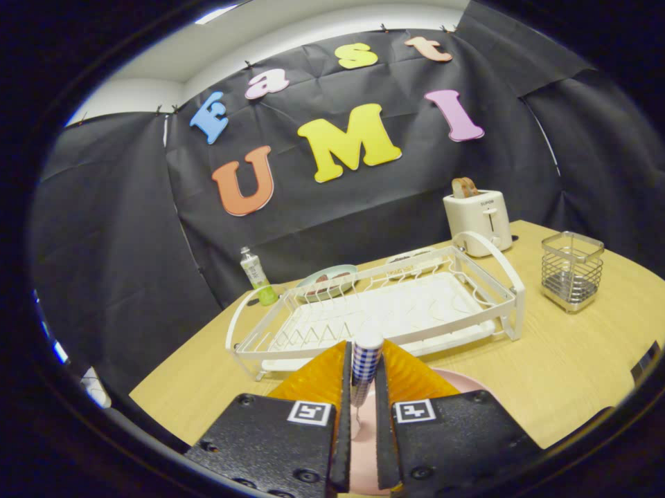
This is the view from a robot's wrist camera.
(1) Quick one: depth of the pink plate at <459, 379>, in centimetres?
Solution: 15.7cm
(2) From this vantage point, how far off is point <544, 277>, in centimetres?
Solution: 23.9cm
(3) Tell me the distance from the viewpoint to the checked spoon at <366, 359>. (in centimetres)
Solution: 9.4cm
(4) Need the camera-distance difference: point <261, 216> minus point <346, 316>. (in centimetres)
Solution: 47.0cm
